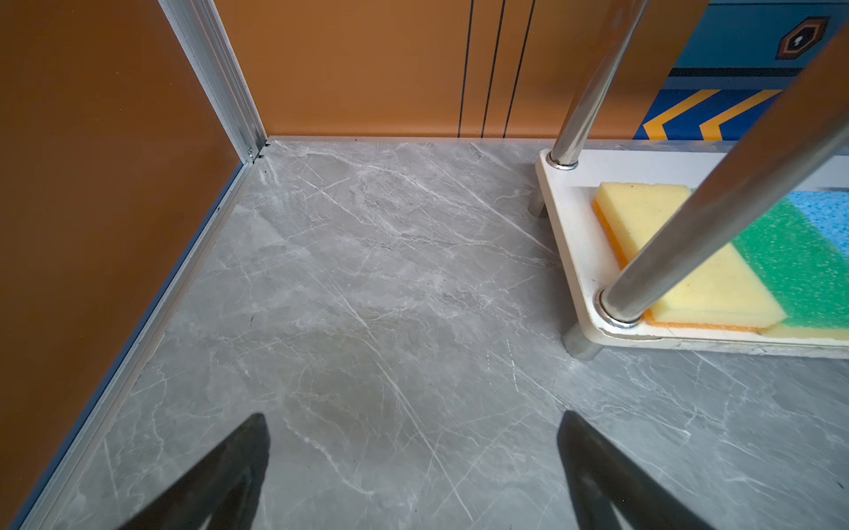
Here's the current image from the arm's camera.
Input: The yellow sponge sideways from the fingers: how far? A rough figure will do.
Output: 19 centimeters right
Input: What is the projected distance from the fingertips to the yellow sponge along the approach direction? A rough figure will do.
Output: 9 centimeters
